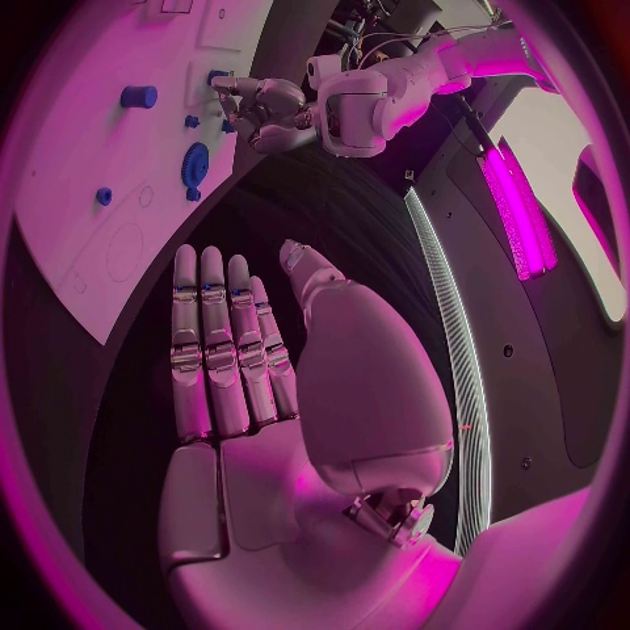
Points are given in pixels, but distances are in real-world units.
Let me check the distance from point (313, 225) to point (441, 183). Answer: 2.66 metres
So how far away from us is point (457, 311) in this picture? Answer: 1.22 metres
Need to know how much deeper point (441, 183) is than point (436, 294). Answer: 0.54 metres
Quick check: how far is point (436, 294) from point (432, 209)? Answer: 1.38 metres
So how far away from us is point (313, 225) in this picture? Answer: 0.90 metres
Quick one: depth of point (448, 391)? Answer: 0.90 metres
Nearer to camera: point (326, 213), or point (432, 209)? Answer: point (326, 213)
